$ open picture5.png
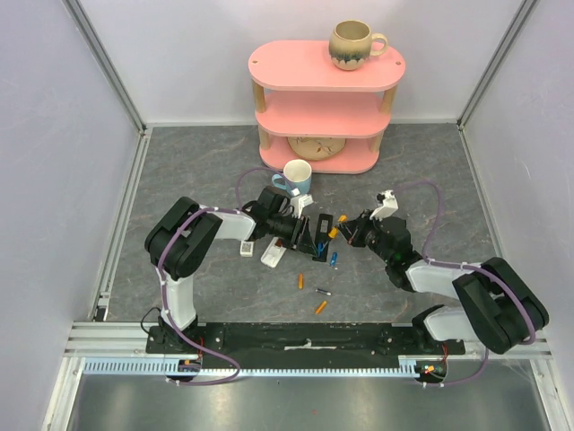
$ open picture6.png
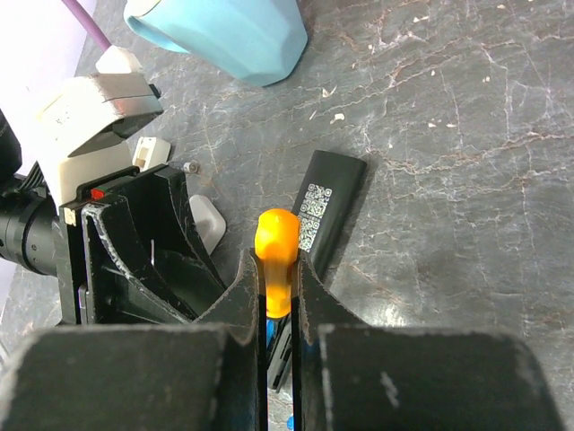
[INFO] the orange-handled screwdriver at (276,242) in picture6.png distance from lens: 12 centimeters
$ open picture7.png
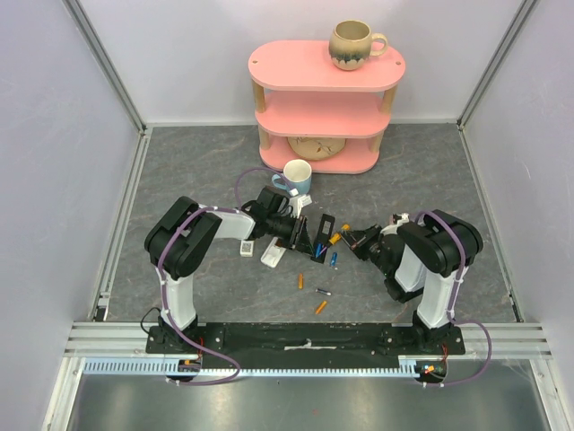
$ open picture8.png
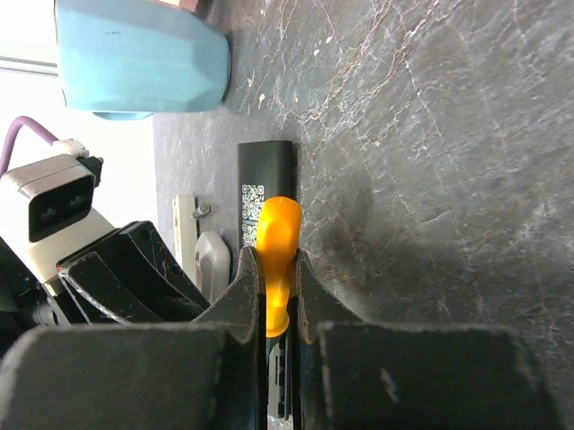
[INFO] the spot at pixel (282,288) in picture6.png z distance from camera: 14 centimeters
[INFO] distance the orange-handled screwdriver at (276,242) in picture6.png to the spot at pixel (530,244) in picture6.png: 12 centimeters
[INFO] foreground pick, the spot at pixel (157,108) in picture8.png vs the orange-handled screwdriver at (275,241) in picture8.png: The orange-handled screwdriver at (275,241) in picture8.png
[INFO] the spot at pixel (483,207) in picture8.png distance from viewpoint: 9 centimeters
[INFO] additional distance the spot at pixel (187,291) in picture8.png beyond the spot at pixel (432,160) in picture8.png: 13 centimeters
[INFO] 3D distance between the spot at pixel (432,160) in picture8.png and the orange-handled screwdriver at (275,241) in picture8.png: 6 centimeters
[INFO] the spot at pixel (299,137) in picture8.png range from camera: 17 centimeters
